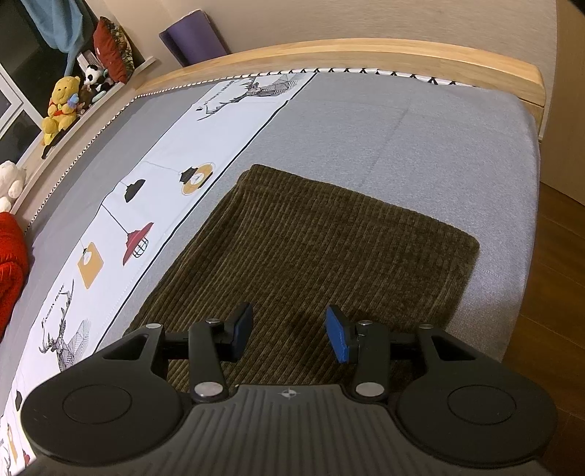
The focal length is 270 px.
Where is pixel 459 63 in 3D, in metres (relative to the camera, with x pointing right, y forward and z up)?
(0.245, 0.274, 0.264)

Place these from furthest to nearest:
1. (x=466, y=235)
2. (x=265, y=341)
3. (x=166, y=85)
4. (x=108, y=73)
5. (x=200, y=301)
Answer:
(x=108, y=73)
(x=166, y=85)
(x=200, y=301)
(x=265, y=341)
(x=466, y=235)

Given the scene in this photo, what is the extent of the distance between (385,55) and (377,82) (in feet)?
0.182

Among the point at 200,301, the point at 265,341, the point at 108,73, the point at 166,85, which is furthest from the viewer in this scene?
the point at 108,73

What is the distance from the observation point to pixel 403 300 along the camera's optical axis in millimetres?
183

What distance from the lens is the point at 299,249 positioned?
242 millimetres

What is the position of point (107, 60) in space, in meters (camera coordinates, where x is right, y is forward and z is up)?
(-0.909, 0.900, 0.921)

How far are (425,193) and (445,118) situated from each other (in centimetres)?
13.3

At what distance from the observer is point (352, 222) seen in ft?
0.746

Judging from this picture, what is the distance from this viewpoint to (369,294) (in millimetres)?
195

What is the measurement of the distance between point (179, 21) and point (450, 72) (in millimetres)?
1144

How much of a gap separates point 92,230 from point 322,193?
1.681 ft

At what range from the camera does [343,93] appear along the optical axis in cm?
37.8

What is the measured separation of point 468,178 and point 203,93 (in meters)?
0.672

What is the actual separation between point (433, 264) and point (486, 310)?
0.059 metres

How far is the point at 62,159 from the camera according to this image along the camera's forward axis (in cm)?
93.2

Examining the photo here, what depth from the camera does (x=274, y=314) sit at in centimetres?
21.9

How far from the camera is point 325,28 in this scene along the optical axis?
70.5cm

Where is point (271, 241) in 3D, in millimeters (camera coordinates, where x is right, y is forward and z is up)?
(-17, 257, 4)

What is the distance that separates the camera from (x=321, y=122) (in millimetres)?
355

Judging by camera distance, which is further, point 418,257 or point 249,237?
point 249,237

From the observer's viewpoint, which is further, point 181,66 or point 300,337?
point 181,66

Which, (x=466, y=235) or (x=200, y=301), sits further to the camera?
(x=200, y=301)
